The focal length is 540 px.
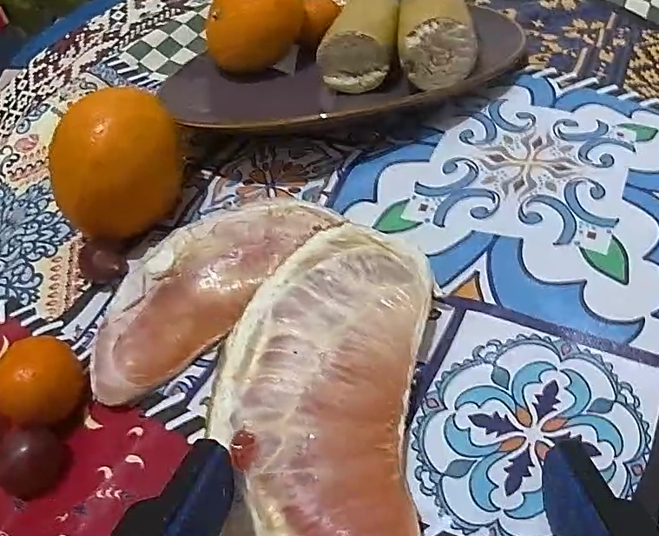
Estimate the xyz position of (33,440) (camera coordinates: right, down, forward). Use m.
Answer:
(-0.097, 0.052, 0.147)

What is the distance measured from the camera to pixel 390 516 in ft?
0.367

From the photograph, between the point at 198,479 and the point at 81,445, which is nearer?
the point at 198,479

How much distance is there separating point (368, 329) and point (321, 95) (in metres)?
0.156

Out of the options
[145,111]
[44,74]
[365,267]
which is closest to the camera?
[365,267]

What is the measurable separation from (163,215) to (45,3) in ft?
5.241

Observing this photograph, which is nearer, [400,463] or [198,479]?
[198,479]

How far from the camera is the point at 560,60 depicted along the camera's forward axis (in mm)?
232

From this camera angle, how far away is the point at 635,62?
224 millimetres

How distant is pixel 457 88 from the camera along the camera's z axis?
202mm

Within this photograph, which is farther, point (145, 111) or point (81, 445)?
point (145, 111)

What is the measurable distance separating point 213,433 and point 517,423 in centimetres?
7.7

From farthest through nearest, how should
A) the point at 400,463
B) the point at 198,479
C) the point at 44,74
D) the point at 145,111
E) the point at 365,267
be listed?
the point at 44,74, the point at 145,111, the point at 365,267, the point at 400,463, the point at 198,479

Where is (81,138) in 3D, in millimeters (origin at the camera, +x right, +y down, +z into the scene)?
(-100, -53, 196)

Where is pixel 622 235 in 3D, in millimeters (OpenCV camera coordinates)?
(94, -12, 155)

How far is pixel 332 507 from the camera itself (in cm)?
11.1

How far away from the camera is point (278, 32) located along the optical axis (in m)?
0.276

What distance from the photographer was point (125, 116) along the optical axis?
200 millimetres

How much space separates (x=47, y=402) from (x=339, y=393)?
0.099 metres

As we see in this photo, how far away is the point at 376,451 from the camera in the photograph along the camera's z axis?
0.121 metres

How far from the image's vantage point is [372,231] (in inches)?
6.25

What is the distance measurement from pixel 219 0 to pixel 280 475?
0.871ft

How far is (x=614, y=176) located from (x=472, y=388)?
0.318 feet
